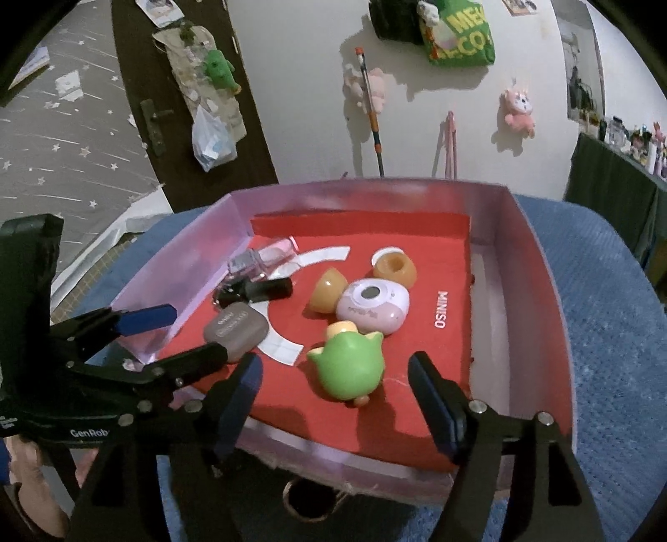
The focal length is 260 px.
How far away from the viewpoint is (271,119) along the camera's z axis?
124.2 centimetres

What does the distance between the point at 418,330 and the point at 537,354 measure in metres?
0.088

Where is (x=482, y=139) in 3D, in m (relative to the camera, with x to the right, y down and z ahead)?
(0.759, -0.766, 0.976)

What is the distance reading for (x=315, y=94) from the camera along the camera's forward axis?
1.078 meters

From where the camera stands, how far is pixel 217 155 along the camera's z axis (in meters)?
0.891

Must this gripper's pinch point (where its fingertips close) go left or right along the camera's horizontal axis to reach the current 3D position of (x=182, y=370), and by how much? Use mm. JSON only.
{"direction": "left", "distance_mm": 80}

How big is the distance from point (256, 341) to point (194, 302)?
0.119m

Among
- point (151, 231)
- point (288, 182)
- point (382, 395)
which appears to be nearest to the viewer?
point (382, 395)

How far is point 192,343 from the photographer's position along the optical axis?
0.690ft

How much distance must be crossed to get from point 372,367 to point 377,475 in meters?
0.061

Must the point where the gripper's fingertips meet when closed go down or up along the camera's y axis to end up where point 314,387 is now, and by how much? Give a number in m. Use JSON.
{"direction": "down", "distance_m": 0.029}

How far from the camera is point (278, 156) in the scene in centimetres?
141.9

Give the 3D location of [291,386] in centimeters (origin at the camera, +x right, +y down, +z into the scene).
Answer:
(-2.9, 6.6, 16.5)

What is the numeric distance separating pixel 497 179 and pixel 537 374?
1.421m

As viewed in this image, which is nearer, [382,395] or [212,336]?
[382,395]

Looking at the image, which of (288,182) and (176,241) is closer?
(176,241)

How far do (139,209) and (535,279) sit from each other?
3.201ft

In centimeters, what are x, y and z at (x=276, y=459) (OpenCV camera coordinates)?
(-2.6, 7.7, 9.6)

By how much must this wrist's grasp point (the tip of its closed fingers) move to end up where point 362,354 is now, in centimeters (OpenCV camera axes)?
(1.5, -0.1, 0.9)

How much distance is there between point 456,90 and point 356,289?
4.258 feet

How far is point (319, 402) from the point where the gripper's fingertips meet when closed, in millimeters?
44

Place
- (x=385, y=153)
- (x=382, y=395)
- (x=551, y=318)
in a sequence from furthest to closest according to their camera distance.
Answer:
(x=385, y=153)
(x=382, y=395)
(x=551, y=318)

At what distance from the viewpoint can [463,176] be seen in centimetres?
116.3

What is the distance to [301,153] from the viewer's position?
1.370m

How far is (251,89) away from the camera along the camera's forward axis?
1.103 meters

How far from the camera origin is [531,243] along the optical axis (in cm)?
12.5

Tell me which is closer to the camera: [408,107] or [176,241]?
[176,241]
